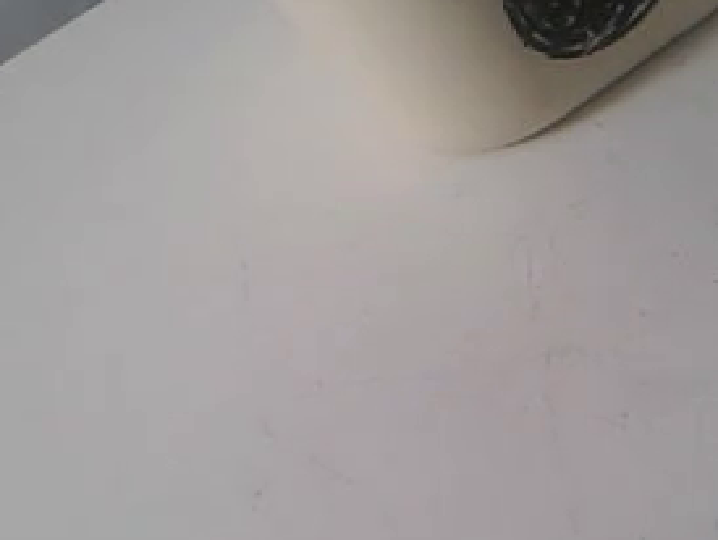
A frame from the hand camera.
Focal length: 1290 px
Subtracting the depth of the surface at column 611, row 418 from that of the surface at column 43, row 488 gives 4.1 inches.
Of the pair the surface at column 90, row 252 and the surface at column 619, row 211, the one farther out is the surface at column 90, row 252.
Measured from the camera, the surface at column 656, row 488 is 12.7 inches away.
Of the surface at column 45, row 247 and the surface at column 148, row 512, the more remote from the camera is the surface at column 45, row 247.
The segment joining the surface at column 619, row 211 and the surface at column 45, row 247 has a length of 10.8 inches.
